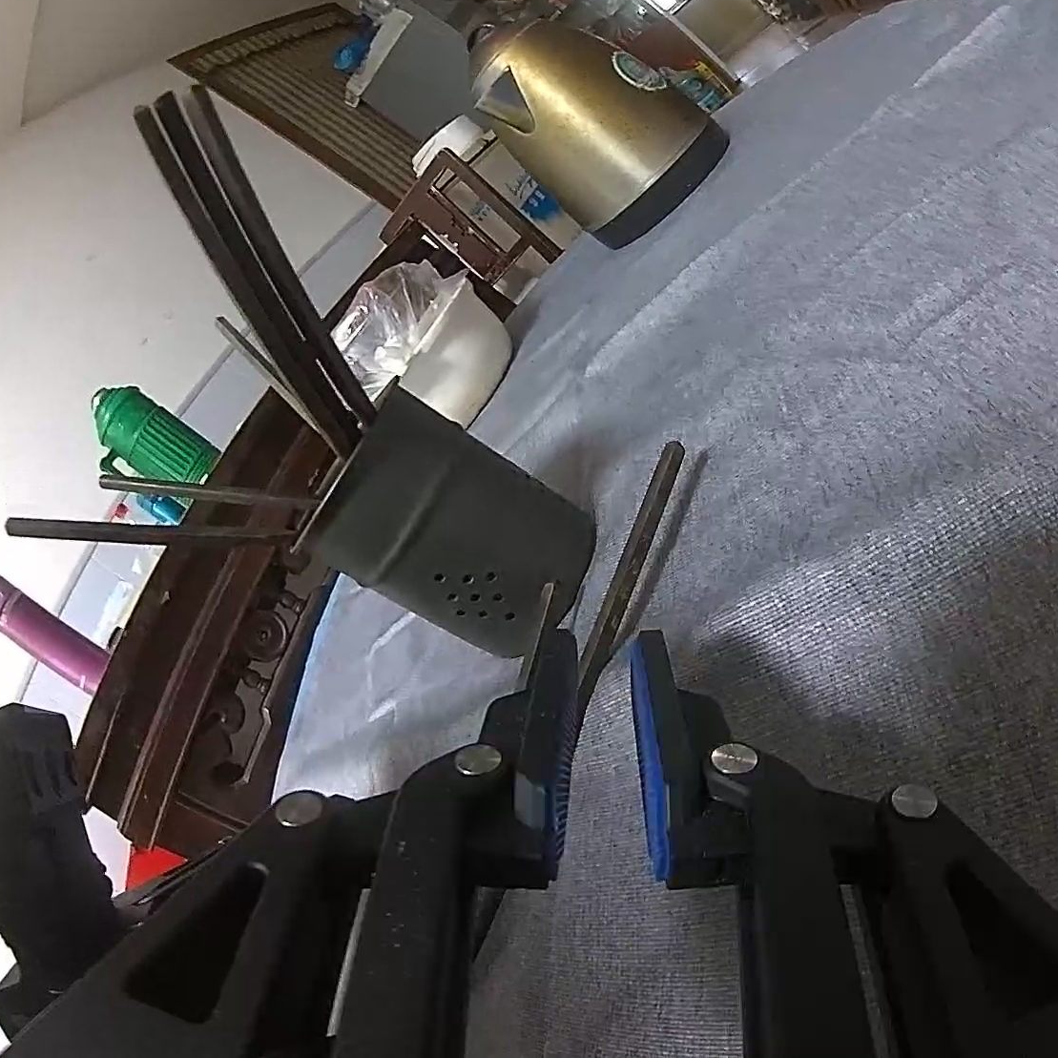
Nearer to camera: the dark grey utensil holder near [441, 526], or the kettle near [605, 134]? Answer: The dark grey utensil holder is nearer.
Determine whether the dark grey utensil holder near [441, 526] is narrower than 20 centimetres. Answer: yes
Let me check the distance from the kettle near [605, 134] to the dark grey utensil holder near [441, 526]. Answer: approx 13.9 inches
